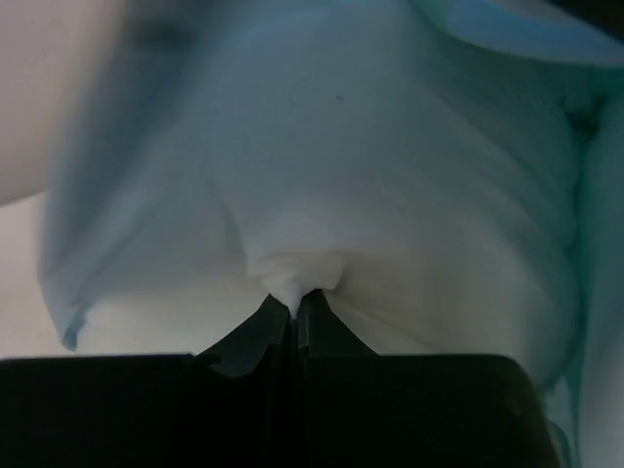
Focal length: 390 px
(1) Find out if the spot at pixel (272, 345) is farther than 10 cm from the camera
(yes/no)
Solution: No.
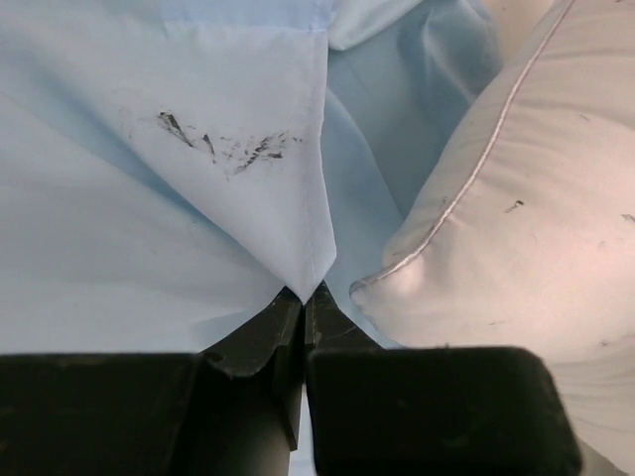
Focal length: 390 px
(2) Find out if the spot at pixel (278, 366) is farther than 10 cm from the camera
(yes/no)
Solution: No.
